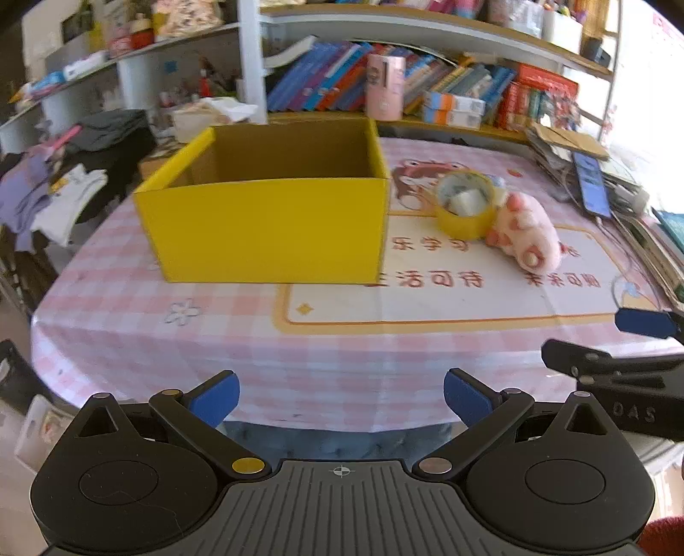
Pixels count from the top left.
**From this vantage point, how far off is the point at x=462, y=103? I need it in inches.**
Approx. 25.1 in.

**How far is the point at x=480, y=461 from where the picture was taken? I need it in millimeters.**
Approx. 58 mm.

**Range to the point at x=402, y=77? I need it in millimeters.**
Approx. 600 mm.

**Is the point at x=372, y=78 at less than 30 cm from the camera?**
No.

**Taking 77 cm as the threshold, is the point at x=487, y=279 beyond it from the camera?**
No.

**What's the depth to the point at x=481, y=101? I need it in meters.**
Approx. 0.637 m.

